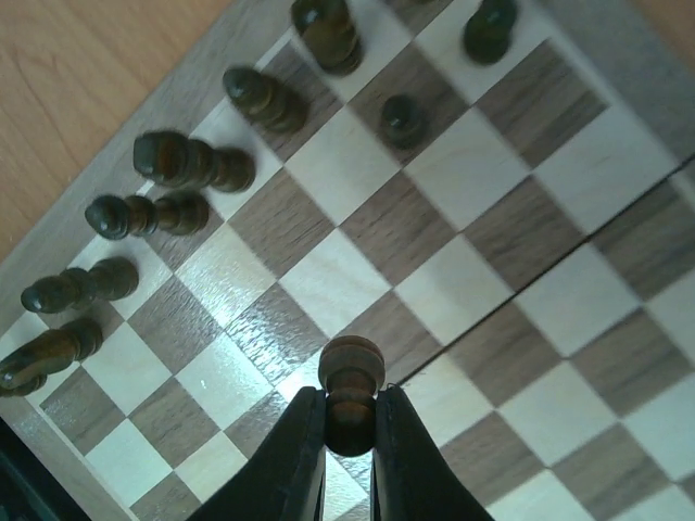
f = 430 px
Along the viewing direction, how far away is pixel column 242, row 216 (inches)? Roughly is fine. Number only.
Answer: 6
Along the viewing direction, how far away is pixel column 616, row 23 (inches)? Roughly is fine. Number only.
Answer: 5
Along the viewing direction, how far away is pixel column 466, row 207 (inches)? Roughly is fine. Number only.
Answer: 6
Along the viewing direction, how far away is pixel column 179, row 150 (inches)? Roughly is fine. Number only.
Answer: 4
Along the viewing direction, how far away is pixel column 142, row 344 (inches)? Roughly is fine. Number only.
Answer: 7
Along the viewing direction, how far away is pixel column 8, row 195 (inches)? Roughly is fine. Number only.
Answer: 8
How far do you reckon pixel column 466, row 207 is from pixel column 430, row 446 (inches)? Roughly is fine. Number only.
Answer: 4
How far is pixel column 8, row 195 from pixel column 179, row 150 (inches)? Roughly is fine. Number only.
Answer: 6
